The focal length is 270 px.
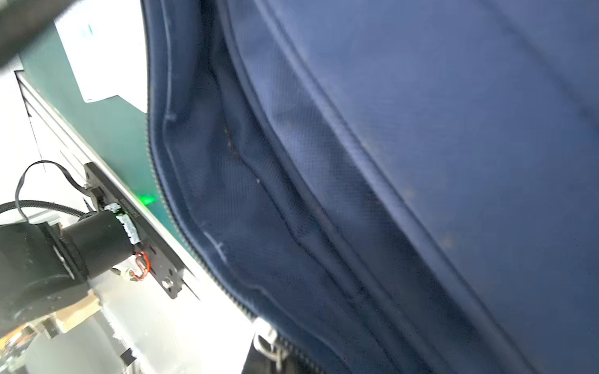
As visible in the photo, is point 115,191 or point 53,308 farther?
point 115,191

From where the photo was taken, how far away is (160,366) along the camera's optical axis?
20.16 inches

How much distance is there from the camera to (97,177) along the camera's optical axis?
0.313m

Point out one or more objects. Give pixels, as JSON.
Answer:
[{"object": "zipper track", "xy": [167, 208]}]

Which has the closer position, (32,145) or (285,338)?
(285,338)

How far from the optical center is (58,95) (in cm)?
33.1

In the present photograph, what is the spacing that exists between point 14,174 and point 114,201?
35.3cm

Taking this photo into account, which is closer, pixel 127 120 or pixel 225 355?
pixel 127 120

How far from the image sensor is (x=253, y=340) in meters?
0.083

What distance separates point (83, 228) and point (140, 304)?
23.0cm

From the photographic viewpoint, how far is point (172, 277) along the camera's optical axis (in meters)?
0.295

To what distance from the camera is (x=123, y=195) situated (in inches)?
12.07

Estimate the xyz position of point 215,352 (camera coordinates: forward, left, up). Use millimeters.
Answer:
(320, 102, -187)

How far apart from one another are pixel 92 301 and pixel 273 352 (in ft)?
2.547

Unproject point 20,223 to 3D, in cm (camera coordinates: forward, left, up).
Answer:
(23.1, 26.4, -3.2)

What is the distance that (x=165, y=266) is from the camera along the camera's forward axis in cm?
29.5

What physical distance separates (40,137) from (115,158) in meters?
0.271

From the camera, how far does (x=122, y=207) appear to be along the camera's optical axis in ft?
1.006
